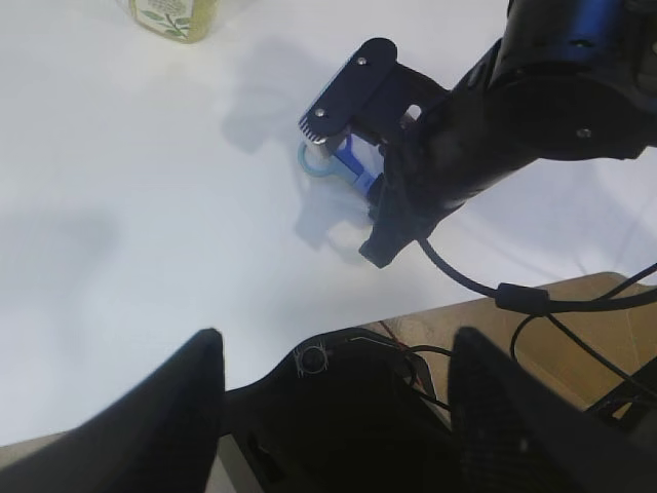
Determine whether the point at (255, 23) is positioned at a distance of less than 20 cm from the camera. (Y/N) N.
Determine whether the point at (366, 222) is positioned at a distance of less than 20 cm from the camera. (Y/N) N.
Determine whether the point at (495, 391) is positioned at a distance of less than 20 cm from the camera. (Y/N) Y.
Determine whether the point at (307, 80) is positioned at a distance of less than 100 cm from the camera. (Y/N) Y.
Determine whether the point at (523, 430) is positioned at a distance of less than 3 cm from the camera. (Y/N) N.
